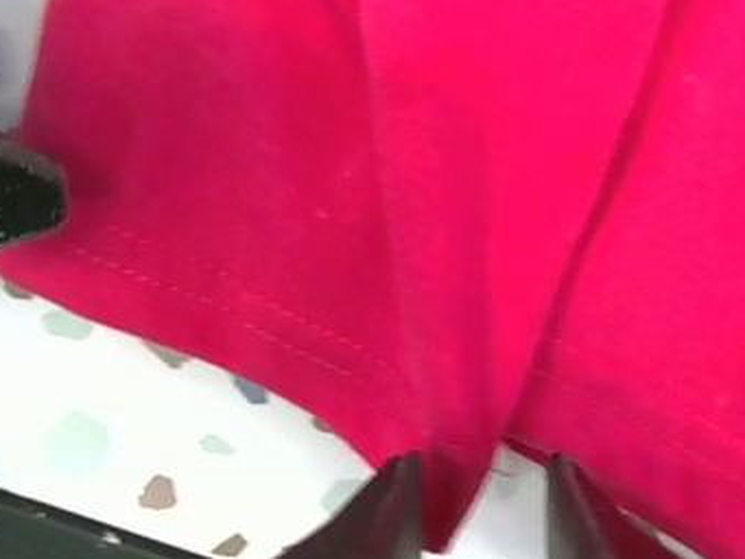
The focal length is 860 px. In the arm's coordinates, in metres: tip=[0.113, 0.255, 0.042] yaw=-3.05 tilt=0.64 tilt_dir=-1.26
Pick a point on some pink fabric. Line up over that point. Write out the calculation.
Pink fabric: at (652, 160)
Where the gripper would land: (488, 469)
Offset right in the image ≈ 0.027 m
Offset up in the image ≈ 0.053 m
Image right, in the arm's axes = (cos(yaw), sin(yaw)) = (cos(-3.05), sin(-3.05)) = (-0.996, -0.091)
Image up, in the arm's axes = (-sin(yaw), cos(yaw)) = (0.091, -0.996)
Move = offset right × image right + offset up × image up = 0.027 × (-0.996, -0.091) + 0.053 × (0.091, -0.996) = (-0.022, -0.055) m
Goal = tip + move = (0.113, 0.255) + (-0.022, -0.055) = (0.091, 0.200) m
Distance to move = √((-0.022)² + (-0.055)²) = 0.059 m
Lined up before the move (within 0.02 m)? 0.059 ≥ 0.02, so no
